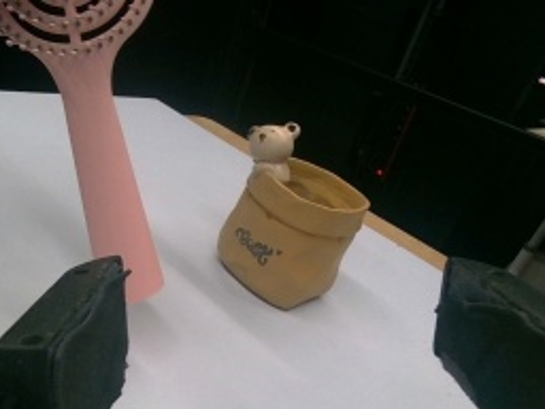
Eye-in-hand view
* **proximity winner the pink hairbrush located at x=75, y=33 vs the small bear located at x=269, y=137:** the pink hairbrush
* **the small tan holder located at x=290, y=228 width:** 74 mm
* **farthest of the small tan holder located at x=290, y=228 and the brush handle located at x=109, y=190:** the small tan holder
